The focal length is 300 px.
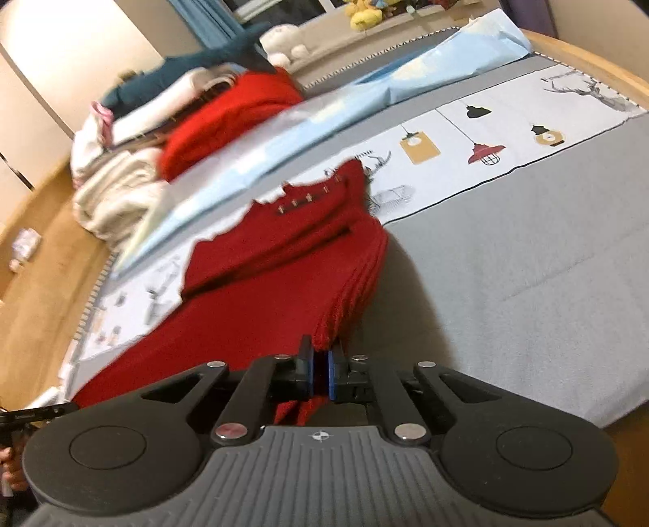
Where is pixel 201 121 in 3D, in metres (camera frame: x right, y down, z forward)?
(-0.413, -0.520, 0.898)

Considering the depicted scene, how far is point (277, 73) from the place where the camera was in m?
0.996

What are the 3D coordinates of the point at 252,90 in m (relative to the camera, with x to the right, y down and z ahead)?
(-0.234, -0.623, 0.891)

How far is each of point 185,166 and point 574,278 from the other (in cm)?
114.9

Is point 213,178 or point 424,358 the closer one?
point 424,358

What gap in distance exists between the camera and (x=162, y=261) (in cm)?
91.4

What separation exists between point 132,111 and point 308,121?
805 mm

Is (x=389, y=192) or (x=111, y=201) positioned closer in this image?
(x=389, y=192)

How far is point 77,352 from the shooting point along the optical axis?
0.955 meters

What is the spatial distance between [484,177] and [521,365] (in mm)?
310

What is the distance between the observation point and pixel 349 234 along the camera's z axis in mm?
457

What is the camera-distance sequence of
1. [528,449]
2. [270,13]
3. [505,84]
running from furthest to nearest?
[270,13] → [505,84] → [528,449]

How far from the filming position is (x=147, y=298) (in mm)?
813

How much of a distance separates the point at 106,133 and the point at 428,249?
53.67 inches

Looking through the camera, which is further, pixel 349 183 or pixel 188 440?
pixel 349 183

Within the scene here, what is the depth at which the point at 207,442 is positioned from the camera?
0.180 ft

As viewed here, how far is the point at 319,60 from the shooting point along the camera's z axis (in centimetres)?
118.4

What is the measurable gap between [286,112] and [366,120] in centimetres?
29.8

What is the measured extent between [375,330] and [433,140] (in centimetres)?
42.0

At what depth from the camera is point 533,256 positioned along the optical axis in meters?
0.312

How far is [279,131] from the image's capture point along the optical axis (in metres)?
0.932

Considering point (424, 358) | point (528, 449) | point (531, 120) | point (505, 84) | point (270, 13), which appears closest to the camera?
point (528, 449)

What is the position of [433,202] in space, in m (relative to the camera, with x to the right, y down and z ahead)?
(0.180, -0.114, 0.459)
